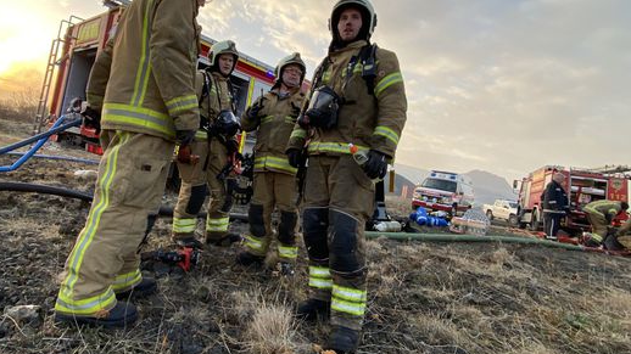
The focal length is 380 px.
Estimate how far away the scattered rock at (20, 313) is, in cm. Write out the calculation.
Endpoints: (4, 313), (40, 313)
Actual size ≈ 19.1 cm
Size in the image = 40 - 4 = 36 px
Distance from the camera = focal length * actual size / size in the image = 380 * 19.1 / 36 = 201.6 cm
